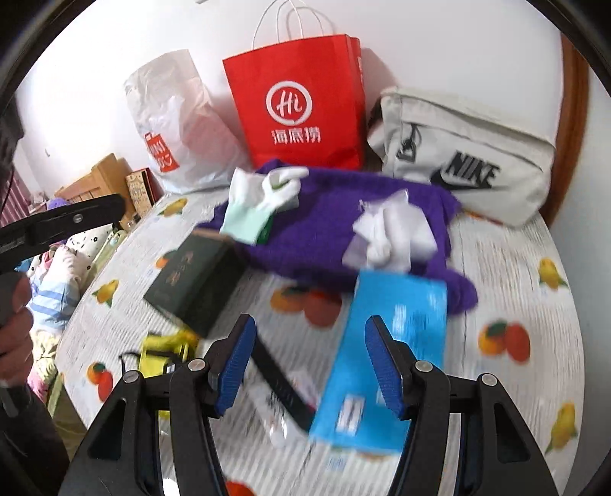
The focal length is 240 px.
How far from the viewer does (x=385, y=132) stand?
342 millimetres

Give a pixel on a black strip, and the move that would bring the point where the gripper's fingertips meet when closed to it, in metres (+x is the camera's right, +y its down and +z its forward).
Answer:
[283, 389], offset (-0.028, 0.088, 0.071)

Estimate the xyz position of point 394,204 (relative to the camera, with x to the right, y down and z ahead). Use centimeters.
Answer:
(10.6, -7.0, 27.8)

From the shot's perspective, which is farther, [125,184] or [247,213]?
[125,184]

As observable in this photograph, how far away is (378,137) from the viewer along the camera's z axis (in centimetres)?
36.1

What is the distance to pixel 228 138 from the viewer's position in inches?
16.63

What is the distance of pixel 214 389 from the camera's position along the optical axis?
0.066 m

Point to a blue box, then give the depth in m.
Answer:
[356,362], 0.161 m

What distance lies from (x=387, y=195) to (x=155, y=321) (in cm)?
40.5

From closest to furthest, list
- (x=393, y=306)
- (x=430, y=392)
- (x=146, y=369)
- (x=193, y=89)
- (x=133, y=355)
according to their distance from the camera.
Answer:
1. (x=430, y=392)
2. (x=393, y=306)
3. (x=146, y=369)
4. (x=133, y=355)
5. (x=193, y=89)

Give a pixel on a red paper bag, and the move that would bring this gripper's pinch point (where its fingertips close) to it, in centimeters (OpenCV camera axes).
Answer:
(302, 103), offset (-1.5, -30.1, 20.5)

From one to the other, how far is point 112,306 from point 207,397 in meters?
0.396

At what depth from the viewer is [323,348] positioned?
230 mm

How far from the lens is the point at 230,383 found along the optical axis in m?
0.075

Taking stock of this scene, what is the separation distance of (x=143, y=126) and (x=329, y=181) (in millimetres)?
406

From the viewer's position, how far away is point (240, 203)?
1.072 ft

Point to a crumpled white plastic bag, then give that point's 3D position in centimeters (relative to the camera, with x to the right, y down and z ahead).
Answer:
[390, 232], at (9.6, -3.2, 27.3)

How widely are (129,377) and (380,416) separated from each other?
0.149 meters

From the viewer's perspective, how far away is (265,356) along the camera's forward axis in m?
0.228

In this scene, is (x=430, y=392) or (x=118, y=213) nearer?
(x=430, y=392)

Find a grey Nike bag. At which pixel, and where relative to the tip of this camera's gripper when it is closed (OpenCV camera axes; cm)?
[466,156], offset (23.4, -19.1, 14.3)

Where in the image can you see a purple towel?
(336, 229)

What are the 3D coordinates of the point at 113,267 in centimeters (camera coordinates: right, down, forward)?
(-41.6, 1.7, 36.6)
